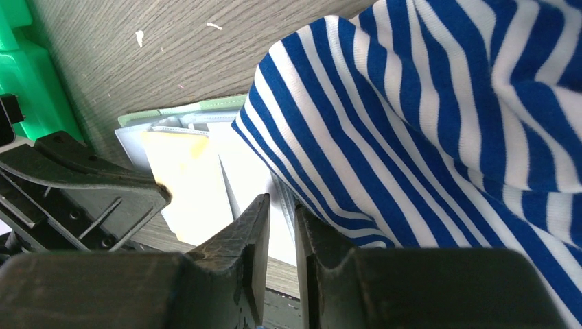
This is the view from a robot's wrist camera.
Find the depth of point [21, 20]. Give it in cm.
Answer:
~23.7 cm
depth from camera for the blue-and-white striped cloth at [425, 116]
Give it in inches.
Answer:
~2.9 in
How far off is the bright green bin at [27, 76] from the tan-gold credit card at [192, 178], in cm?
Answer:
~18.2 cm
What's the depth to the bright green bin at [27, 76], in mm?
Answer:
~239 mm
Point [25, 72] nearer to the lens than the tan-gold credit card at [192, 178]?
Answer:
no
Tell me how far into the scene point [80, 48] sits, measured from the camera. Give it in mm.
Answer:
~219 mm
